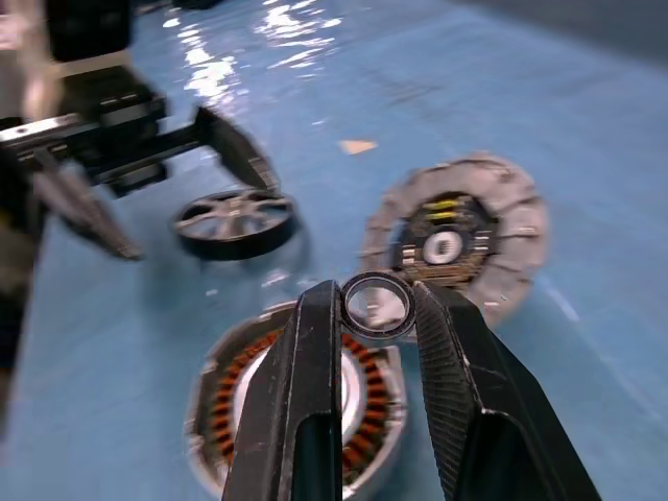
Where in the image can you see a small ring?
(377, 304)

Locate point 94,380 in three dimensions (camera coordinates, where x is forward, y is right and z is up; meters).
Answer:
(0.241, -0.135, -0.074)

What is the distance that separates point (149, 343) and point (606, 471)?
237 mm

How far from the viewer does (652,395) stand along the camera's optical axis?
6.89 inches

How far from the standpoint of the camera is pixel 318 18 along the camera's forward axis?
62.4 centimetres

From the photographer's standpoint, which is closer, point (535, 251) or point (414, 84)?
point (535, 251)

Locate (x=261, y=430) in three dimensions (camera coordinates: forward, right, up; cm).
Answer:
(6.1, -0.9, -2.6)

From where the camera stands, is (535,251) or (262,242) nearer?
(535,251)

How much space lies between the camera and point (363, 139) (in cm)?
36.5

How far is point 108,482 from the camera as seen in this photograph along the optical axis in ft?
0.643

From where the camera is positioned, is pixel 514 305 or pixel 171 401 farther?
pixel 171 401

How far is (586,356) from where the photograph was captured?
0.634 ft

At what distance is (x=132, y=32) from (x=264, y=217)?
12.3 cm

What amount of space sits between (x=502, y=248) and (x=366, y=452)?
9.8 cm

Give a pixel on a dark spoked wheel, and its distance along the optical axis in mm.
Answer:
[235,223], 268 mm

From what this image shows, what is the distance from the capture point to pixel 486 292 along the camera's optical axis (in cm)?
16.7

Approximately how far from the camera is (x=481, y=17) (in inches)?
19.98

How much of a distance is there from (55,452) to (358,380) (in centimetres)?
16.5

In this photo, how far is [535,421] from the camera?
60 millimetres
